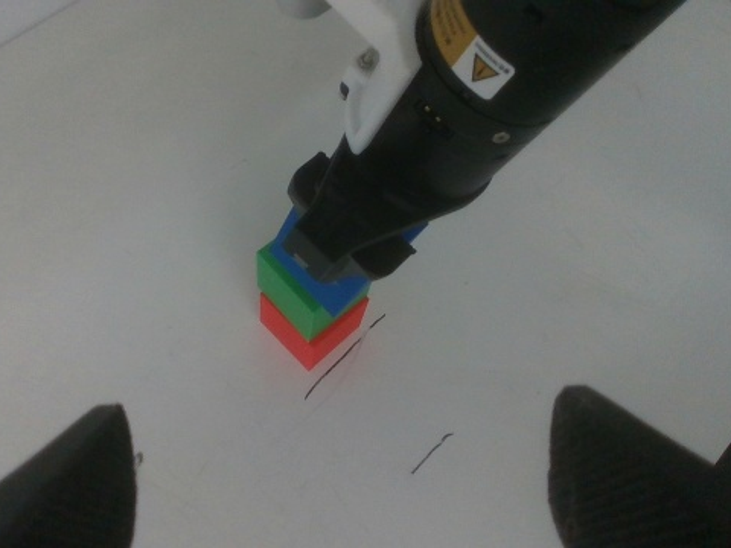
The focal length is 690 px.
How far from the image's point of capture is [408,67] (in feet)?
0.758

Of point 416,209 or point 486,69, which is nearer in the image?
point 486,69

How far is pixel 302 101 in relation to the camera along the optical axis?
0.593 m

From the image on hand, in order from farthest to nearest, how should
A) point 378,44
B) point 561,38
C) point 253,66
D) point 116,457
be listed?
point 253,66, point 378,44, point 561,38, point 116,457

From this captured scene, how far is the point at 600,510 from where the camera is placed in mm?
103

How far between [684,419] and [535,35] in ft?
1.252

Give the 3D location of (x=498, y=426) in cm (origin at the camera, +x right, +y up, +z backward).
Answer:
(9.0, -10.4, -47.5)

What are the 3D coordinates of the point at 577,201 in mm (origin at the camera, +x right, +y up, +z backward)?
(171, 58, -569)

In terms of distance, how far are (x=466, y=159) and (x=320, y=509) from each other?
278 mm

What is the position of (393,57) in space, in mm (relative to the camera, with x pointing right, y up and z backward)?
(9, 73, -232)

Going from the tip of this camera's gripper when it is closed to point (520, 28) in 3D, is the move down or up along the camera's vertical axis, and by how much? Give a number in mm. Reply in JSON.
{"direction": "up", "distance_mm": 99}

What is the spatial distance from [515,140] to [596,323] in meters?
0.319

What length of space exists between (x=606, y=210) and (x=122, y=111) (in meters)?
0.404

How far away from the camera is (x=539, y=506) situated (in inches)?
17.83

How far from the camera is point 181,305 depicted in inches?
19.31

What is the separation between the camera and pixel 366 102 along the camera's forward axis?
0.255 meters

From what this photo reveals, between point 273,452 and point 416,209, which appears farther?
point 273,452

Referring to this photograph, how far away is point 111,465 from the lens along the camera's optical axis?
0.106m

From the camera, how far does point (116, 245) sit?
0.507m

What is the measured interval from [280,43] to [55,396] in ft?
1.183

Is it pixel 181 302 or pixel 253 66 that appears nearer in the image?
pixel 181 302

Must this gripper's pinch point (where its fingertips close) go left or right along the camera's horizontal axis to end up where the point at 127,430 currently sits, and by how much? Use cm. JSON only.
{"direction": "left", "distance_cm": 3.8}

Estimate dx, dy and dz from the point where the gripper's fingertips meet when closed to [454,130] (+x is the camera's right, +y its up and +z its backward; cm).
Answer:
(3.3, 7.9, -11.2)

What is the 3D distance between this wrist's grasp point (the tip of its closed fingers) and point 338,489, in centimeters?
34.1

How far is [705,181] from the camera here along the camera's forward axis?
59.2 centimetres

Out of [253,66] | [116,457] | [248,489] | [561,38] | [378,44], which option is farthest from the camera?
[253,66]

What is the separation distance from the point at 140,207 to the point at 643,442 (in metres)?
0.484
